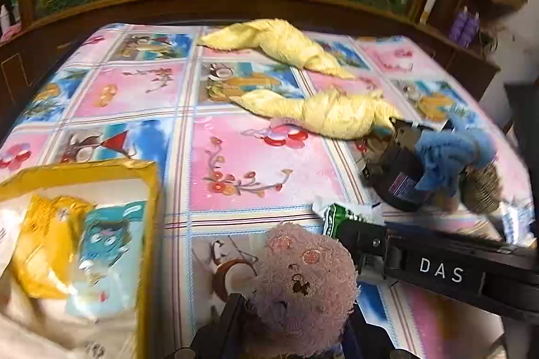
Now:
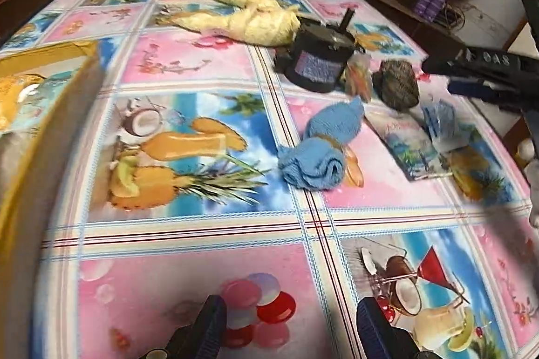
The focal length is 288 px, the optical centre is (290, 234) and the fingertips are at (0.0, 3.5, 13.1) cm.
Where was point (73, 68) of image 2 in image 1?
[132, 199]
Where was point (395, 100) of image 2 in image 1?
[478, 208]
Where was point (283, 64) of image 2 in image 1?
[375, 179]
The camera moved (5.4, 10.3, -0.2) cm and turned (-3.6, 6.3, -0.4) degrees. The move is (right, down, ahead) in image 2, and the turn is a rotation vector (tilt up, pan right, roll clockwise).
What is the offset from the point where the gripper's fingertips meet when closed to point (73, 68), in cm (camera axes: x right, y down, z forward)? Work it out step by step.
In image 1: (132, 199)
Lens distortion: too large to triangulate
Depth ≈ 16.1 cm
Right of the camera ≈ -18.5 cm
Down from the camera ≈ -14.1 cm
Offset = (right, down, depth) - fingertips = (-18.5, -14.1, 16.1) - (0.0, 3.5, 13.1) = (-18.5, -17.6, 3.0) cm
Would the fingertips close on that exact spot? no
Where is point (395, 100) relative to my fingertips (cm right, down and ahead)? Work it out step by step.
In image 1: (478, 208)
Lens distortion: too large to triangulate
Depth ≈ 27.6 cm
Right of the camera ≈ 11.4 cm
Down from the camera ≈ -14.7 cm
Offset = (right, down, depth) - fingertips = (11.4, -14.7, 27.6) - (0.0, 3.5, 13.1) = (11.4, -18.2, 14.5) cm
Would the fingertips close on that exact spot? no
